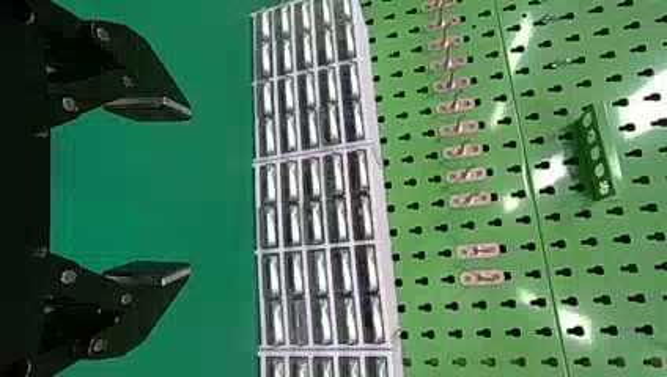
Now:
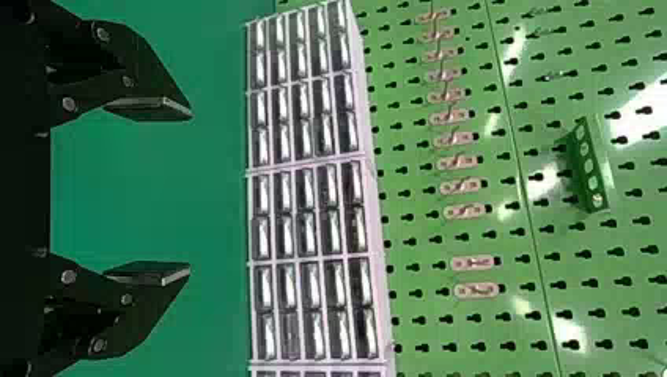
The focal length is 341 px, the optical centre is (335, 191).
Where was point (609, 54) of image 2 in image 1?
[618, 40]
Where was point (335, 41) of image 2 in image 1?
[341, 31]
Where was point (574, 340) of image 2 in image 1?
[579, 326]
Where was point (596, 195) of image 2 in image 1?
[603, 183]
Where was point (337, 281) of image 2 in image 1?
[344, 269]
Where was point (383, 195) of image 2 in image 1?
[388, 184]
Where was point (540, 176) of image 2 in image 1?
[546, 164]
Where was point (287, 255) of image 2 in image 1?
[294, 243]
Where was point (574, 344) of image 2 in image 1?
[579, 331]
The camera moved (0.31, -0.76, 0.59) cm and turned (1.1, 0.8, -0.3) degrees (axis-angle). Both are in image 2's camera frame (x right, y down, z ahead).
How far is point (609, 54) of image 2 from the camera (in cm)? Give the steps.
Match in image 1: (618, 40)
Lens distortion: small
Without the rotation = (618, 40) rotated by (-1.1, -0.8, 0.3) degrees = (609, 51)
Shift in y = 51 - 54 = -3 px, too small to triangulate
Estimated depth ~ 65.0 cm
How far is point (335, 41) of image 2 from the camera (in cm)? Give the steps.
Match in image 1: (341, 31)
Lens distortion: small
Without the rotation = (341, 31) rotated by (-1.1, -0.8, 0.3) degrees = (337, 39)
Shift in x = 337 - 335 = 2 px, too small to triangulate
Estimated depth ~ 63.4 cm
